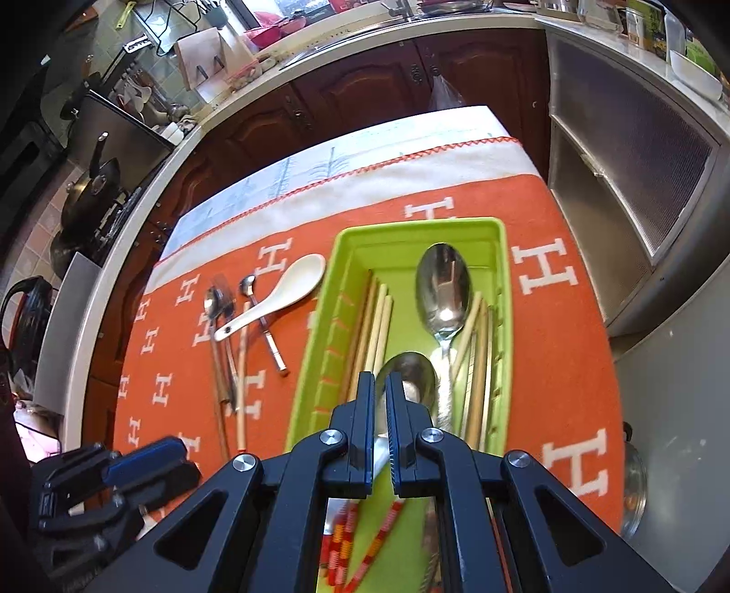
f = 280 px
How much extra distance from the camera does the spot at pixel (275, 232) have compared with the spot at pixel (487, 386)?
0.15 metres
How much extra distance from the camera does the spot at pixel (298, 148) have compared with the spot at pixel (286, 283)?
0.54 metres
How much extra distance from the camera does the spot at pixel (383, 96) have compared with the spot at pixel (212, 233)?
0.27 metres
